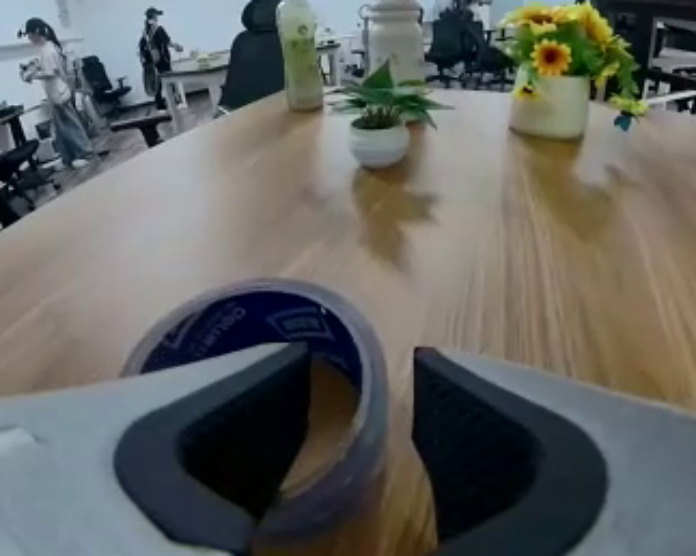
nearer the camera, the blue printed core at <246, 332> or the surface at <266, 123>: blue printed core at <246, 332>
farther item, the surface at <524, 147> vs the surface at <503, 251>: surface at <524, 147>
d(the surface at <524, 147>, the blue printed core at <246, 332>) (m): 0.338
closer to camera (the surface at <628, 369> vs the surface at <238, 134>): surface at <628, 369>
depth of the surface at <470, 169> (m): 0.288
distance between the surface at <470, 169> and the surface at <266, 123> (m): 0.339
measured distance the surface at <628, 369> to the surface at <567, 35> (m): 0.329
